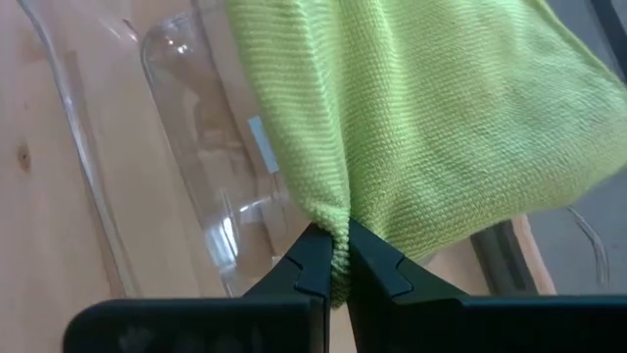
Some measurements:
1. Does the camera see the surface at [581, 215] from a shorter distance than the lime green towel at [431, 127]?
No.
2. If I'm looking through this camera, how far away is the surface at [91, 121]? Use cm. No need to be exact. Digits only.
21
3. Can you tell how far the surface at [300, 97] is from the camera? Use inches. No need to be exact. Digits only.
4
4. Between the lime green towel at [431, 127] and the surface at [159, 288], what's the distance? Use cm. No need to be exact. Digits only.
19
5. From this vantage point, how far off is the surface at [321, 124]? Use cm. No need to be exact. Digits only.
9
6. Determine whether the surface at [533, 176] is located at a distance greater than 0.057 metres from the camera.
Yes.
